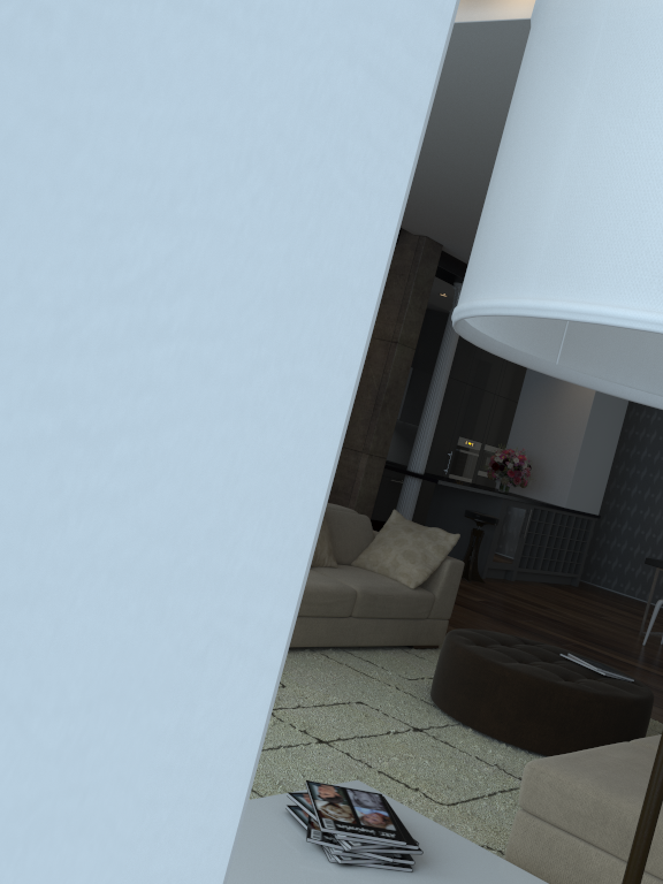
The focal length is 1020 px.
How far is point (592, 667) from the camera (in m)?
5.07
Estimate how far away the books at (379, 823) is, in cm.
264.8
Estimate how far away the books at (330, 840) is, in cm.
264.1
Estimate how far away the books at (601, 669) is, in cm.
509.1
